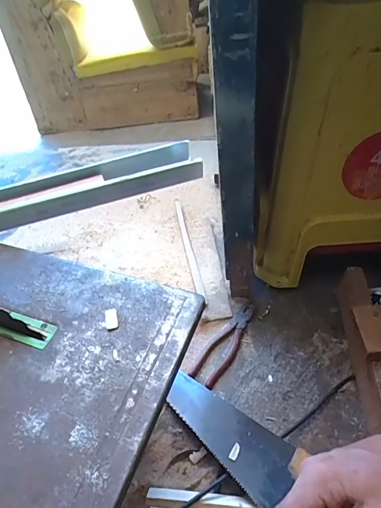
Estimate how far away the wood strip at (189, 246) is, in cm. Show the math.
Endpoints: (177, 200), (205, 304)
Real size ~ 24.8 cm
Size in the image = sqrt((205 - 177)**2 + (304 - 200)**2) = 108 px
Focal length ~ 370 px
Distance = focal length * real size / size in the image = 370 * 24.8 / 108 = 85.0 cm
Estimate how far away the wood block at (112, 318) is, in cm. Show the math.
Endpoints: (109, 308), (112, 330)
Real size ~ 2.6 cm
Size in the image = sqrt((112 - 109)**2 + (330 - 308)**2) = 22 px
Distance = focal length * real size / size in the image = 370 * 2.6 / 22 = 43.7 cm
